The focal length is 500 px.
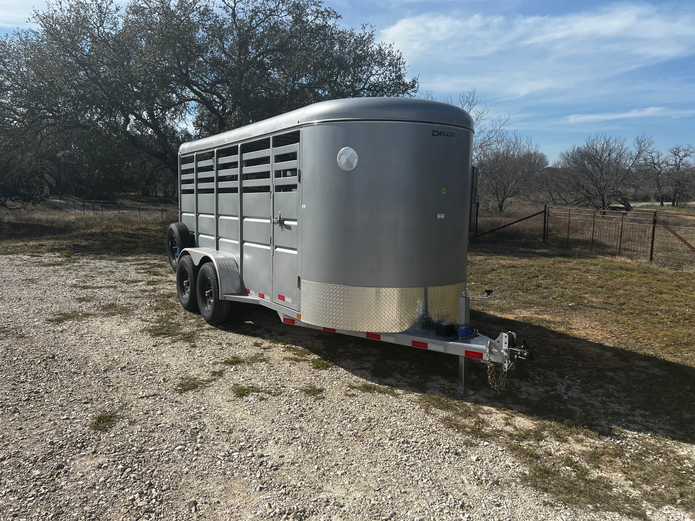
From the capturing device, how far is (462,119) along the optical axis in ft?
15.8

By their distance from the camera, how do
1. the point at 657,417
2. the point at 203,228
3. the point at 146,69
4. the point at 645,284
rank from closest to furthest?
the point at 657,417, the point at 203,228, the point at 645,284, the point at 146,69

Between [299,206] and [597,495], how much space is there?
3515mm

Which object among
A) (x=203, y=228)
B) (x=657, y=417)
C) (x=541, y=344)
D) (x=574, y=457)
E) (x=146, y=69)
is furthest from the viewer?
(x=146, y=69)

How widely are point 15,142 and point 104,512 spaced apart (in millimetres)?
16418

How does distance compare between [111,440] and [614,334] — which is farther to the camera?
[614,334]

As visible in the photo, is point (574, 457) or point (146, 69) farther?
point (146, 69)

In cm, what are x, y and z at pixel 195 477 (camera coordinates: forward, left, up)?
(332, 102, -146)

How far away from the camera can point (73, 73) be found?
1573 cm

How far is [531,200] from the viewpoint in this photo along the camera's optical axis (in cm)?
3469

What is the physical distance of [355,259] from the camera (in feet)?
15.6

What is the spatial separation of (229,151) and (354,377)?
3539 millimetres

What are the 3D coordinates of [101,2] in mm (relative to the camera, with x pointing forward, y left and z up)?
(16297, 8086, 8512)

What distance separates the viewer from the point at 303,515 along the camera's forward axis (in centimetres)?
296

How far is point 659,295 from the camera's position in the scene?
905 cm

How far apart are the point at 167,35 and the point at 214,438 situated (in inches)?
603

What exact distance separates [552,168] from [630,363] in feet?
116

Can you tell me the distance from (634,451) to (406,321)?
2.09m

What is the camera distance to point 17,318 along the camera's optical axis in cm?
712

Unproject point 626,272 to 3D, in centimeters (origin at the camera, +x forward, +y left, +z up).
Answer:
(1110, -627, -28)

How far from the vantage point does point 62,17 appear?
15852 mm

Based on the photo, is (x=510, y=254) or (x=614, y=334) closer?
(x=614, y=334)

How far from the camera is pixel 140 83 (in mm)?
15828
